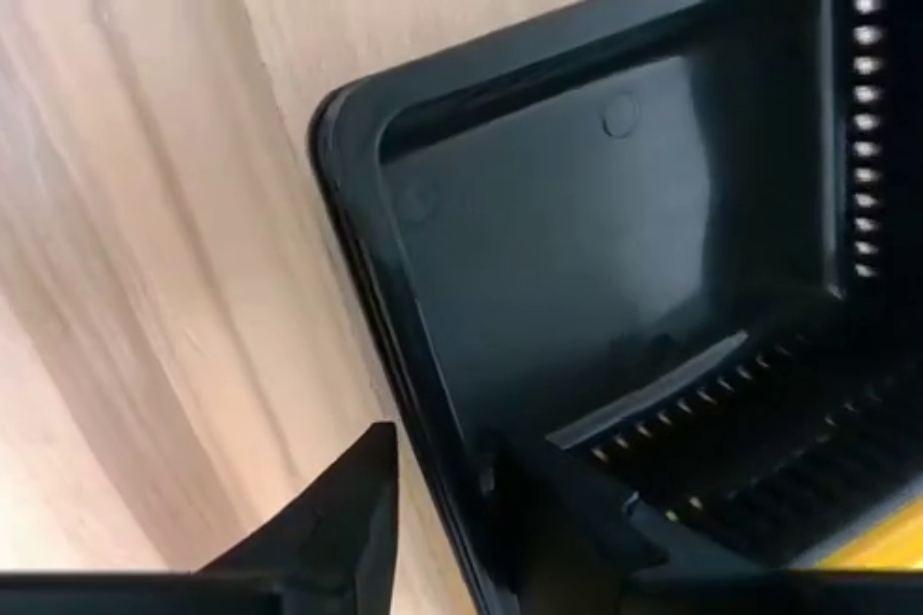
Gripper needs to go left or right to reach the black basket seen at [664, 189]? right
Based on the wrist camera, what up or down move of the end effector aligns it with the black basket seen at [664, 189], in centimetres? Round it. Use signs: + is up. 3
How far is the black basket seen at [664, 189] in front of your fingers, counting only the gripper's forward direction, in centimetres? Round it. 9
